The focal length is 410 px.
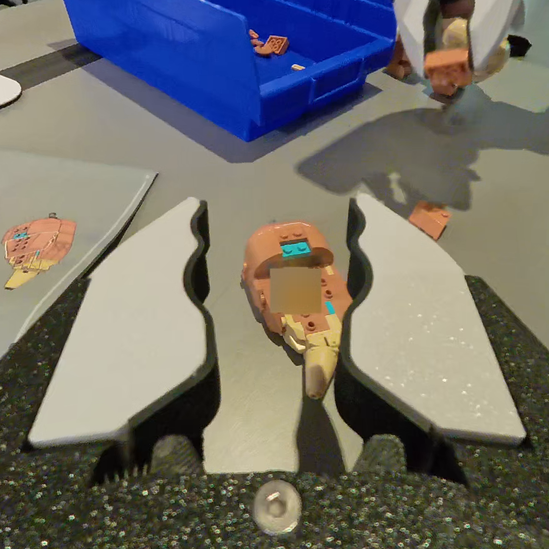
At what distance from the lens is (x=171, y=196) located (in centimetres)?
28.2

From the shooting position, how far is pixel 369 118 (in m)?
0.381

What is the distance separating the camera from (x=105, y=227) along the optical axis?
0.811 ft

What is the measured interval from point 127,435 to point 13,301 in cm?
15.6

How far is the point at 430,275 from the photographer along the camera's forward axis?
0.092m

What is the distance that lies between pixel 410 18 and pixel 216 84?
0.150m

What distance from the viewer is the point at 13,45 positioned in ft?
1.352

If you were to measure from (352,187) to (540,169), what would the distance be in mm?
181

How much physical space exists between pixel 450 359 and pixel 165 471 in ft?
0.165

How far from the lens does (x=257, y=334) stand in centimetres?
21.8

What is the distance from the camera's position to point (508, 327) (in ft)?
0.262

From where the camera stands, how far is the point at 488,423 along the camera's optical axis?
65 millimetres

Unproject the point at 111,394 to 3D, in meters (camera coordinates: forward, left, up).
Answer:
(0.070, 0.027, -0.019)

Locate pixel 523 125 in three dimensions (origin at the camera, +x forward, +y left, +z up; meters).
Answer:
(0.400, -0.257, 0.155)

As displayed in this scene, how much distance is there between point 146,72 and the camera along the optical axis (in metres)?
0.372

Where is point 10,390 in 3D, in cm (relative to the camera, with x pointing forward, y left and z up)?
(7.2, 4.4, -1.9)
